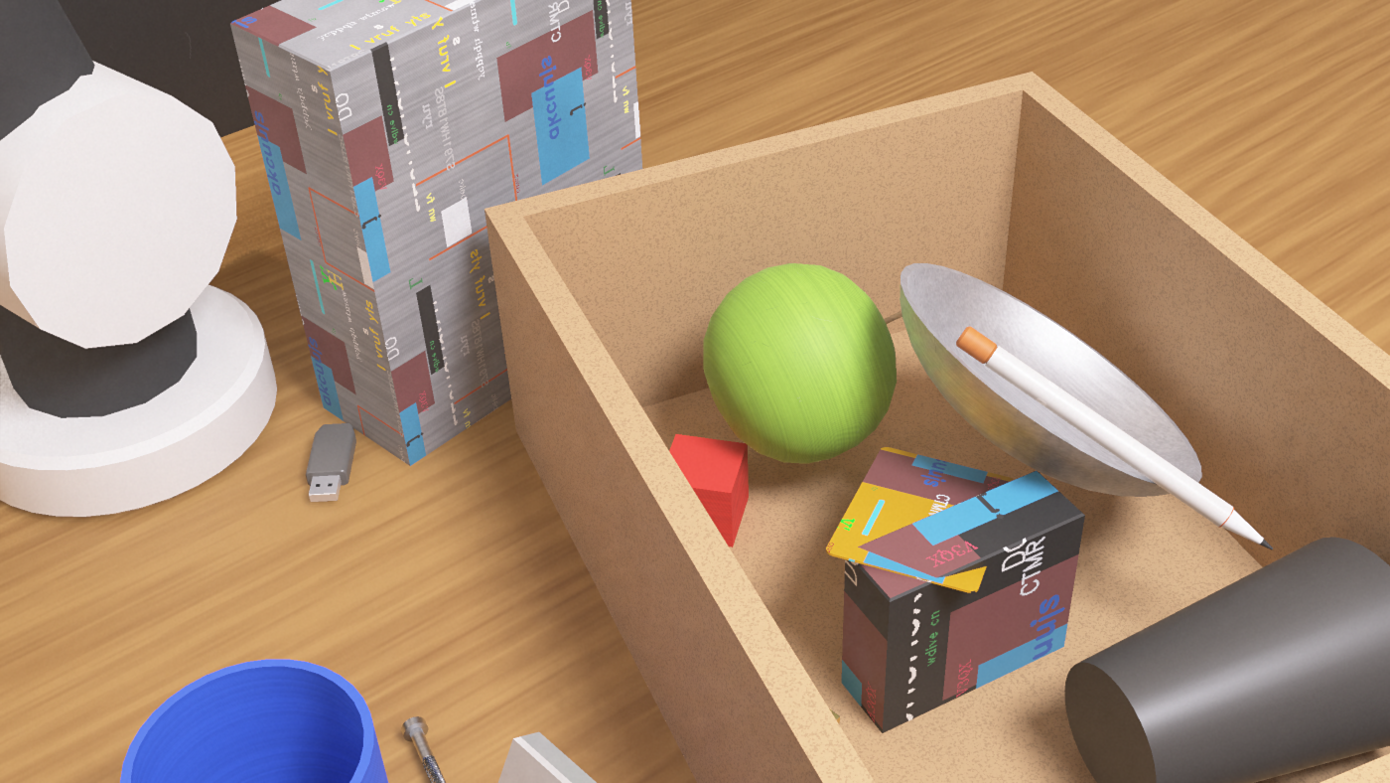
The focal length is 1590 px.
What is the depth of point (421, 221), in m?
0.655
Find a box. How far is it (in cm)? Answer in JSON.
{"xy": [954, 630], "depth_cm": 56.8}
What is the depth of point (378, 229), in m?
0.639
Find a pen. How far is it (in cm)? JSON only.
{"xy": [1106, 434], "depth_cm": 56.1}
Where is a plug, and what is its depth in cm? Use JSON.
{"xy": [330, 461], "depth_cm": 70.4}
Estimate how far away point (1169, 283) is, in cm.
64.8
